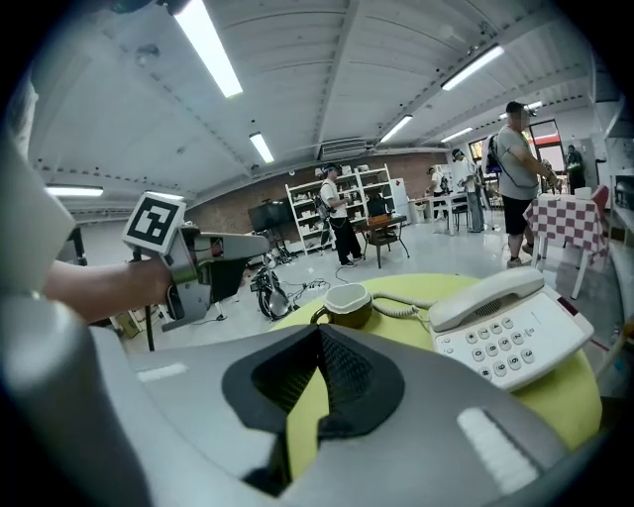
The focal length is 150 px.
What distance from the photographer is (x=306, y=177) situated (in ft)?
12.886

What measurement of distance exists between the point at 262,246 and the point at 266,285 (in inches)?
54.87

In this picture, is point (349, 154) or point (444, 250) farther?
point (349, 154)

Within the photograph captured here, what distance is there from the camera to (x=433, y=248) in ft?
6.662

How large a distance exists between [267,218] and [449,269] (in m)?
3.978

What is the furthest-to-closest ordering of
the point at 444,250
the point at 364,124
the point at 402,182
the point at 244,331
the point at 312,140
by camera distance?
the point at 402,182, the point at 312,140, the point at 364,124, the point at 444,250, the point at 244,331

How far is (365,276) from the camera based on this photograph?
189.7 centimetres

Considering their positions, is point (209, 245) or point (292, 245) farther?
point (292, 245)

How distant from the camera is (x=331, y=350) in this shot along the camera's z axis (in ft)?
0.281

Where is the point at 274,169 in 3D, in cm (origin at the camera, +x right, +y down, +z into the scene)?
(-125.2, -232.5, 385.0)

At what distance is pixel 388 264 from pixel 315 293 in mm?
1094

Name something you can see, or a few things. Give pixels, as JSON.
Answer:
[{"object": "cup", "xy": [347, 302]}]

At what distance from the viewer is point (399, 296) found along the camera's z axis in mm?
297

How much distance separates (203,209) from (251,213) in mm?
1721

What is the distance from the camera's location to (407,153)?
3.878 m

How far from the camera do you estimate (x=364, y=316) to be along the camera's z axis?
0.260 metres

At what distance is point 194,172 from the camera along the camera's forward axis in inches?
103.56

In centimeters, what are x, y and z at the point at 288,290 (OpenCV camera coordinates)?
(-43.9, 56.8, 211.1)
